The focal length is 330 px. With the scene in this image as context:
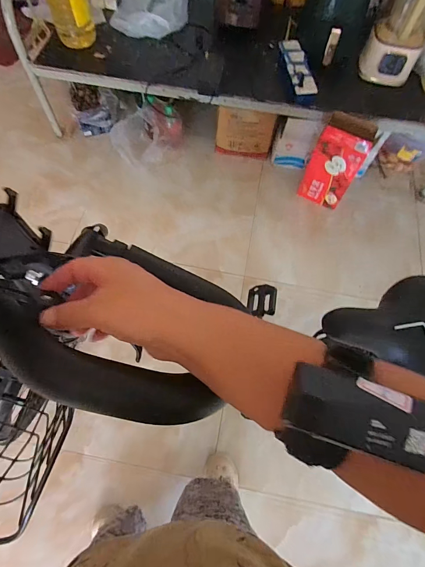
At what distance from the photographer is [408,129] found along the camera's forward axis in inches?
61.68

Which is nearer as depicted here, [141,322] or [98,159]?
[141,322]

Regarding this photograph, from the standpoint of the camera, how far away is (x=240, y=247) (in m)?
1.537

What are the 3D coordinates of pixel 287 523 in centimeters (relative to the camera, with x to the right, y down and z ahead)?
(24.4, 77.8, 107.5)

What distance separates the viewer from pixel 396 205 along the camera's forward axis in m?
1.737

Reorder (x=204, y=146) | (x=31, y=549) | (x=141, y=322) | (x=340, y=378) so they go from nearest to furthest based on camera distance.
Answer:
(x=340, y=378) → (x=141, y=322) → (x=31, y=549) → (x=204, y=146)

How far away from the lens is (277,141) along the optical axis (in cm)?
164.3

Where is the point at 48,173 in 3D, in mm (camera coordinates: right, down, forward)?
(-839, -563, 1692)

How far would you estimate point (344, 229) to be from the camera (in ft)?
5.150

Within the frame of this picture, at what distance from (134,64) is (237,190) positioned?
729 mm

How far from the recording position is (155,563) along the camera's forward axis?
30.9cm

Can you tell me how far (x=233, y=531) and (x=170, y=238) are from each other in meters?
1.324

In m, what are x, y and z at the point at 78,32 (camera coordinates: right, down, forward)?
(-0.573, -1.078, 1.423)

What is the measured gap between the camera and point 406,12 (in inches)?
48.60

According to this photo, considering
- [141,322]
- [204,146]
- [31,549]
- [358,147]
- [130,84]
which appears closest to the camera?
[141,322]

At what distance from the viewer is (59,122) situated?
1.702m

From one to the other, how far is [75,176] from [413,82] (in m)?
1.651

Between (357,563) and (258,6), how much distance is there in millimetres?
2165

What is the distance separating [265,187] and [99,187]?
0.852m

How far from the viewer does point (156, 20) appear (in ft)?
4.723

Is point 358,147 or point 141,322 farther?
point 358,147

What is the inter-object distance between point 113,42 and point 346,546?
2.127 meters

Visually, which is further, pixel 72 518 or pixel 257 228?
pixel 257 228
